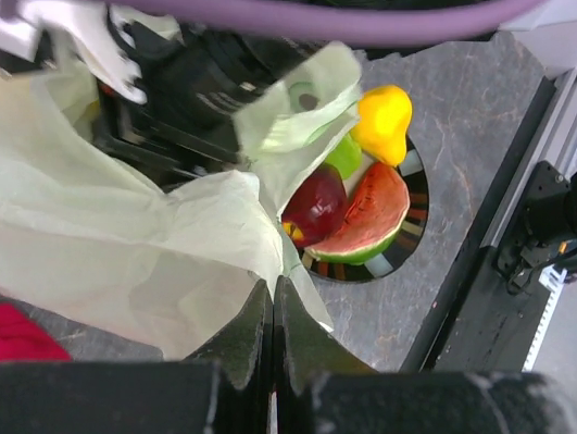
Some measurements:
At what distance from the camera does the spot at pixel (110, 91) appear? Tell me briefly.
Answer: 22.3 cm from the camera.
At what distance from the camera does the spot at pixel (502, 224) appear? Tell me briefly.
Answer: 57.6 cm from the camera.
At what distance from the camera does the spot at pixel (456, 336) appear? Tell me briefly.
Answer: 50.8 cm from the camera.
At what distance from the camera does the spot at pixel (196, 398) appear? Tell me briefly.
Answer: 3.2 cm from the camera.
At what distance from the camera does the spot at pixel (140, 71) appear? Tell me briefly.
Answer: 22.7 cm from the camera.
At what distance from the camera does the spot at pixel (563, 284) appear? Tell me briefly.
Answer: 59.3 cm from the camera.
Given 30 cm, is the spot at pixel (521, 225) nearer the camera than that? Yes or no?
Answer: no
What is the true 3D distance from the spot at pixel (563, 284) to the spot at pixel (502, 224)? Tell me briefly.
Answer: Somewhere around 12.8 cm.
